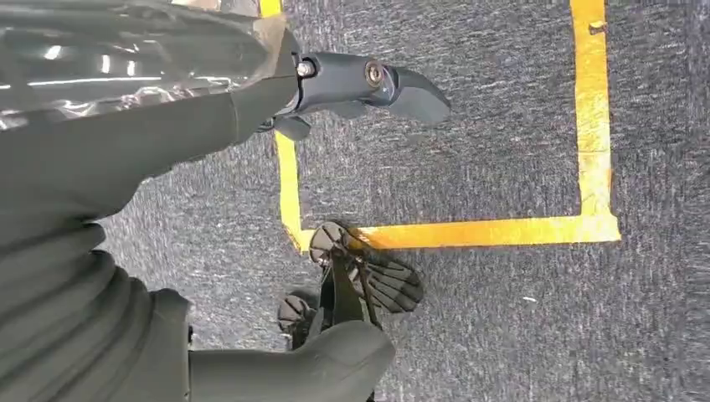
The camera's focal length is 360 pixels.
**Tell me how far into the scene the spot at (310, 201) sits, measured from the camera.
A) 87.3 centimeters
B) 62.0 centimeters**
B) 62.0 centimeters

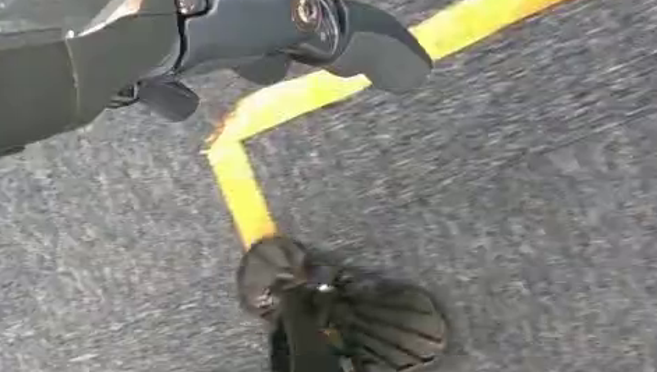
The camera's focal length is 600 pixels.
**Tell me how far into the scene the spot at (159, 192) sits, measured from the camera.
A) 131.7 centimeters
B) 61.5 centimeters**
B) 61.5 centimeters

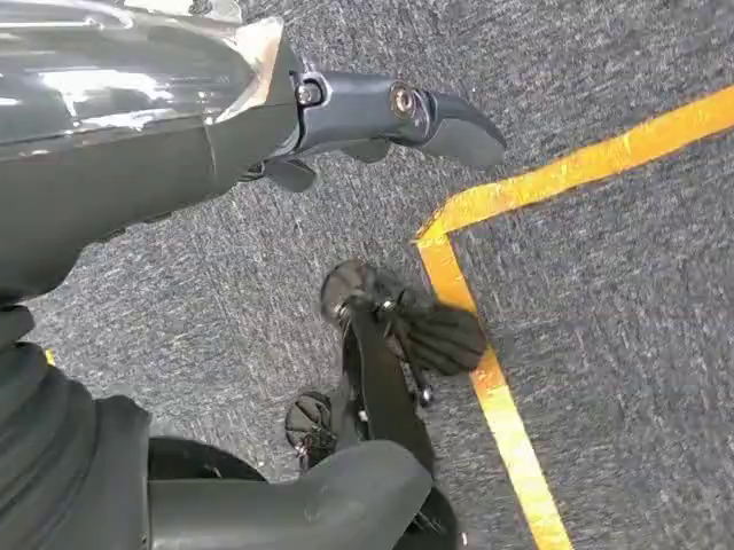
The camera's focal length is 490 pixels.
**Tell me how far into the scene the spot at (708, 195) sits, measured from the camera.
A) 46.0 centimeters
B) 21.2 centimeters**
A) 46.0 centimeters

